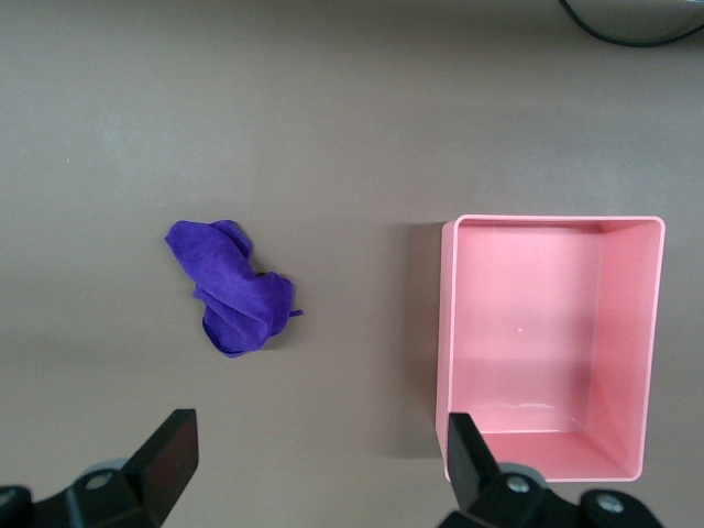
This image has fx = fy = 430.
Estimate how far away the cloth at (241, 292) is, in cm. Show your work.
Actual size ≈ 16.5 cm
Edges: (212, 223), (263, 343)
Apparent size = √((263 − 212)² + (343 − 223)²) = 130 px
Distance = focal length × actual size ÷ apparent size = 430 × 16.5 ÷ 130 = 54.6 cm
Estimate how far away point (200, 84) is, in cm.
54.0
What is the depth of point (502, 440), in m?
0.587
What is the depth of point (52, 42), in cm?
52.9
